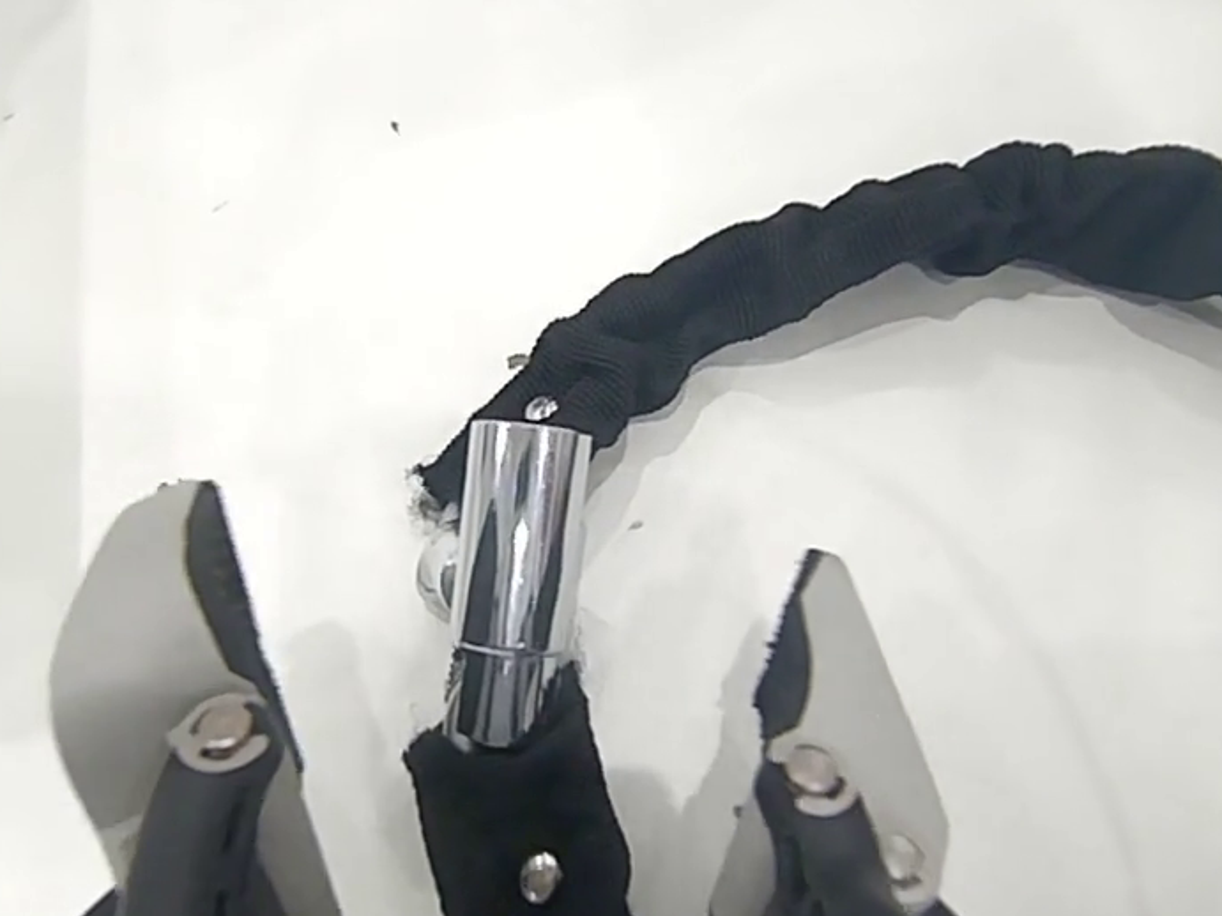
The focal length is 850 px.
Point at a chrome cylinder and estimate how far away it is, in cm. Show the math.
Pixel: (513, 575)
Opposite edges: (500, 749), (531, 421)
Size in pixels = √((531 − 500)² + (749 − 421)²) = 329 px
Real size ≈ 4.5 cm
Distance from the camera = focal length × real size / size in pixels = 850 × 4.5 / 329 = 11.6 cm
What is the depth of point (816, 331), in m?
0.170
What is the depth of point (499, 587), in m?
0.115
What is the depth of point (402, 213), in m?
0.195
